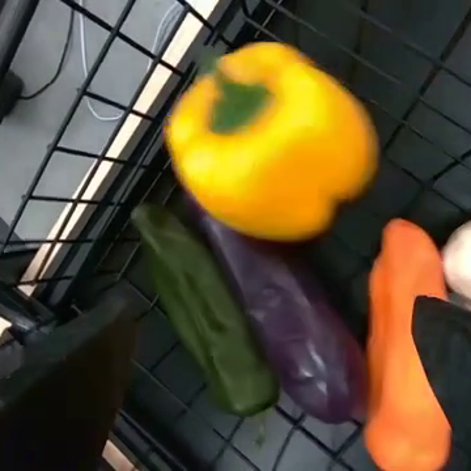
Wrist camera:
Input: how far is the yellow pepper seen at (x=271, y=139) off the gripper line vertically in the hand cam
Output: I'd say 3.7 cm up.
Input: How would you describe where the carrot seen at (x=401, y=343) is, relative to the fingers, on all three gripper axes?
Output: Estimate: 6.0 cm right, 4.9 cm down and 6.0 cm forward.
Input: What left/right and up/down correction puts the eggplant seen at (x=293, y=332) dead ahead of the jaws?
Output: 1.6 cm right and 5.3 cm down, then it's aligned.
Input: How far forward, along the gripper's axis, is the yellow pepper seen at (x=271, y=139) from the tips of the jaws?
Output: 5.9 cm in the pointing direction.
